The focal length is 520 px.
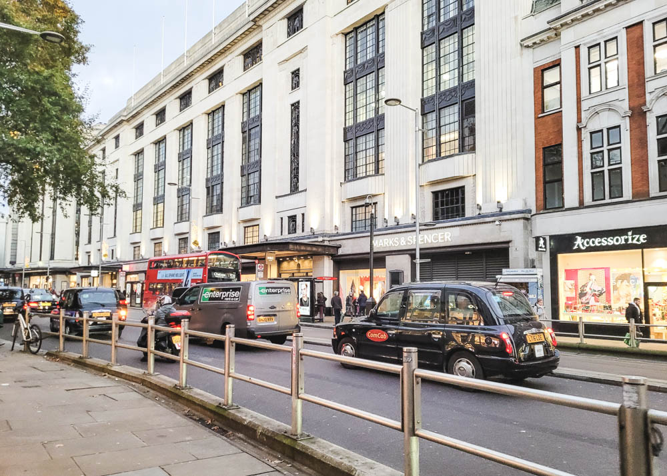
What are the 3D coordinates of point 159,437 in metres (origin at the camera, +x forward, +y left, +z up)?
(5.54, 1.87, -2.14)

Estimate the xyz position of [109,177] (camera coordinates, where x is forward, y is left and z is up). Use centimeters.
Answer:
(6694, 2905, 784)

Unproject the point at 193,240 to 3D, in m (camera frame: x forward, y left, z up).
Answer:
(46.00, 12.46, -0.21)

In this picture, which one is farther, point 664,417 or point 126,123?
point 126,123

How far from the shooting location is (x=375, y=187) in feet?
100

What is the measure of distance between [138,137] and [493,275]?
174 feet

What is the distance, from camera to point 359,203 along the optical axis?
3192cm

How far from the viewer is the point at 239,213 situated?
43031 millimetres

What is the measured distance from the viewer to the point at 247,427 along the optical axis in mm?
5758

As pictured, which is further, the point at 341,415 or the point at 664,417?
the point at 341,415

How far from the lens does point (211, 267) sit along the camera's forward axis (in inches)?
1065

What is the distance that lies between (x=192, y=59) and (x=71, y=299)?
3939 centimetres

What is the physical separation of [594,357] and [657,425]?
12890 millimetres

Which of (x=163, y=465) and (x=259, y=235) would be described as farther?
(x=259, y=235)

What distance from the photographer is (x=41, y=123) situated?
17828 millimetres

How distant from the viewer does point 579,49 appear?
69.4ft

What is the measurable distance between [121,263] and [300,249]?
37904 millimetres

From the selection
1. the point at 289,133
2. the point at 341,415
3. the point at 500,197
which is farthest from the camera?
the point at 289,133

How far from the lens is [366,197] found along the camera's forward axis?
3128 cm

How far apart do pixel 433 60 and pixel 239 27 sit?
21.5 metres

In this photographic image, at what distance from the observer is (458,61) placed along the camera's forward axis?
89.6 feet

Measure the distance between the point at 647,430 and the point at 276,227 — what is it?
1436 inches

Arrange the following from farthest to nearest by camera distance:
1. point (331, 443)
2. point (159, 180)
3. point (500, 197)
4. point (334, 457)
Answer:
point (159, 180)
point (500, 197)
point (331, 443)
point (334, 457)
